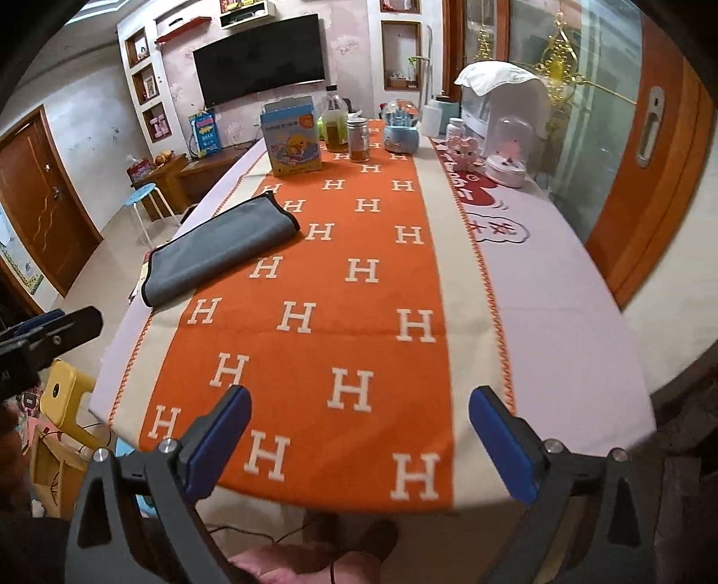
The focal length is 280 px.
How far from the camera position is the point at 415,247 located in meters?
0.412

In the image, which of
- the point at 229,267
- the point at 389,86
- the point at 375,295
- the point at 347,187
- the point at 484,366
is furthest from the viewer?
the point at 389,86

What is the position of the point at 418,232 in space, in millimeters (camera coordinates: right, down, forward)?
(96, -126, 435)

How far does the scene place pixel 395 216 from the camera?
0.467 meters

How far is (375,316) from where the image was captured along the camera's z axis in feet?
1.107

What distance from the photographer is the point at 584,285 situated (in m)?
0.351

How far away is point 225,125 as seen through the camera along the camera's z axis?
1.889 metres

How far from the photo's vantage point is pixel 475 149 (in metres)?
0.551

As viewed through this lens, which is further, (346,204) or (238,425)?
(346,204)

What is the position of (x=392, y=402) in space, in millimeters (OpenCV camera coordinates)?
(33, 96, 270)

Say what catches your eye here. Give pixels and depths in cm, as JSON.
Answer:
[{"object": "white appliance", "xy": [507, 101], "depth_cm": 46.1}, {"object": "jar", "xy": [357, 139], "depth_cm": 57.5}, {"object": "blue carton", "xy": [293, 138], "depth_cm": 53.1}, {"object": "snow globe", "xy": [400, 125], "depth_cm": 60.4}]

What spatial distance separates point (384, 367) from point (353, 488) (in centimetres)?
13.5

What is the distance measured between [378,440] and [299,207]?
1.437 feet

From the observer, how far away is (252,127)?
6.378ft

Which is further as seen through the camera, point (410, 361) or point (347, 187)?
point (347, 187)

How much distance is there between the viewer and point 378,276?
0.379 metres

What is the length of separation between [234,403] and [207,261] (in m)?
0.383

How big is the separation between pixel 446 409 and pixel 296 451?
15.8 centimetres
